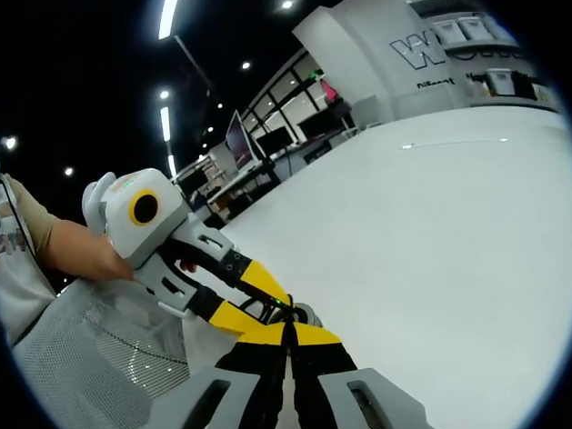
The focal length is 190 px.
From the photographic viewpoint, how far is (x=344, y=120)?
2014 millimetres

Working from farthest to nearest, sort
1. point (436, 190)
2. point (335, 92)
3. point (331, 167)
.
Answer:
point (335, 92) > point (331, 167) > point (436, 190)

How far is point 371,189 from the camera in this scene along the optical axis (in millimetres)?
293

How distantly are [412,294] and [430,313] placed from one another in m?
0.023

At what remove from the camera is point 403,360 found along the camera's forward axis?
0.238 feet

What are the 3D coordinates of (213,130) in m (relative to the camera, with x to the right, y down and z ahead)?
(-1.635, -1.917, 3.846)

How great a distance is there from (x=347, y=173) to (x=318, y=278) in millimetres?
314

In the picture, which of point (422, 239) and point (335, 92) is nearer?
point (422, 239)

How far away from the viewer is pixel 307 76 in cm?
263.2

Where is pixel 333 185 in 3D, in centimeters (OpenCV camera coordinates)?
(10.1, -6.2, 40.2)

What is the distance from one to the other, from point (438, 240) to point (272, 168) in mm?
763

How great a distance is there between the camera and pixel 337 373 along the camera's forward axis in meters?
0.050

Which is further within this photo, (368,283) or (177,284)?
(368,283)

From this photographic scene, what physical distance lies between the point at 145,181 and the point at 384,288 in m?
0.198

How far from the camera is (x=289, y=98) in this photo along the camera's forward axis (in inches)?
123.73

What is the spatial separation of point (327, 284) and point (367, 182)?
227 millimetres

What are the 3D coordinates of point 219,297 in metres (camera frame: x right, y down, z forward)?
(-0.048, 0.058, 0.122)

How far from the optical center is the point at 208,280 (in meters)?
0.314

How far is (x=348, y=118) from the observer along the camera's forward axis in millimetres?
2012

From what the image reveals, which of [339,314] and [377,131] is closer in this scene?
[339,314]

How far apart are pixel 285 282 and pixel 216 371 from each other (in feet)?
0.527

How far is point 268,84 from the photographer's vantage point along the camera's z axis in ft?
9.860

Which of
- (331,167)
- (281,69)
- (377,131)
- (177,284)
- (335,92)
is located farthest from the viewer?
(281,69)
